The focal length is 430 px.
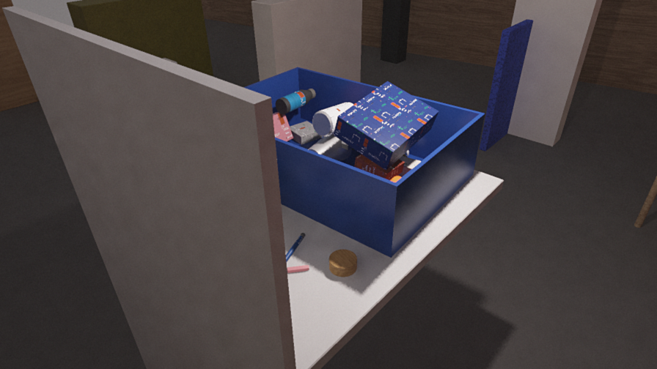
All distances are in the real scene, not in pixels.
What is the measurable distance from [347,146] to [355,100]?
21.2 centimetres

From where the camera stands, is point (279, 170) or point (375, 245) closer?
point (375, 245)

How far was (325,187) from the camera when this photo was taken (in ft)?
2.936

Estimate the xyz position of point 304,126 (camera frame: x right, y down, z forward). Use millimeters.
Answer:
(-72, -177, 1313)

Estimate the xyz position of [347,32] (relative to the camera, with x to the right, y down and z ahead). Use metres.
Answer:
(0.122, -0.958, 2.731)

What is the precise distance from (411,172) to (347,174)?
0.121 metres

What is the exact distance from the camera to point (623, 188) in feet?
7.262

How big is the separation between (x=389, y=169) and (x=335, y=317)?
0.354 m

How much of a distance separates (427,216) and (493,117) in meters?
1.718

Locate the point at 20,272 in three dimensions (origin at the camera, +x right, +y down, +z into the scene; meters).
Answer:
(-1.254, 0.360, 1.768)

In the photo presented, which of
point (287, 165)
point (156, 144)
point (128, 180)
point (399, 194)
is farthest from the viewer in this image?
point (287, 165)

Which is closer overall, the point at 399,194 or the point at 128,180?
the point at 128,180

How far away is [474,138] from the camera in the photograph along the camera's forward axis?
1.032 meters

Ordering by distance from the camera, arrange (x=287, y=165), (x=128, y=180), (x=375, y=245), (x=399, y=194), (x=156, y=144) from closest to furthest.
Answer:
(x=156, y=144)
(x=128, y=180)
(x=399, y=194)
(x=375, y=245)
(x=287, y=165)

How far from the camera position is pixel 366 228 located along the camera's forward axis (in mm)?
872

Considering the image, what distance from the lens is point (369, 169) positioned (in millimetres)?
963

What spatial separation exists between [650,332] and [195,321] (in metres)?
1.529

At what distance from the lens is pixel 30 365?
4.613ft

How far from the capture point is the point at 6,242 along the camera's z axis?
1.929m

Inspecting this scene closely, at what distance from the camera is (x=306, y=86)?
1.352 m

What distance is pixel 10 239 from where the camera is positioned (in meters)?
1.946

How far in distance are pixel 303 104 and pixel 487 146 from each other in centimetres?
163.0
